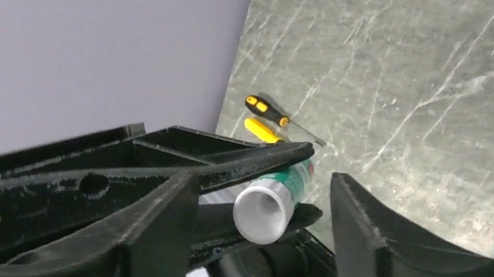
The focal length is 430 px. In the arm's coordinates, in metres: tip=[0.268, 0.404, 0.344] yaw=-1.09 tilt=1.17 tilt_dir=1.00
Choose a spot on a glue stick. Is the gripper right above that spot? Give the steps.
Glue stick: pixel (267, 200)
Where the gripper would land: (265, 178)
Gap right in the picture: about -0.001 m
Gap up in the picture: about -0.008 m
Picture right, in the arm's axes = (cos(yaw), sin(yaw)) = (cos(-1.09), sin(-1.09)) = (0.462, -0.887)
Picture up, in the arm's axes = (-sin(yaw), cos(yaw)) = (0.887, 0.462)
Move = gap right * picture right + gap up * picture up = -0.001 * (0.462, -0.887) + (-0.008) * (0.887, 0.462) = (-0.008, -0.003) m
New position = tip + move = (0.268, 0.404) + (-0.008, -0.003) = (0.260, 0.401) m
Distance to move = sqrt((-0.008)^2 + (-0.003)^2) = 0.009 m
Lined up (within 0.02 m)? 0.009 < 0.02, so yes
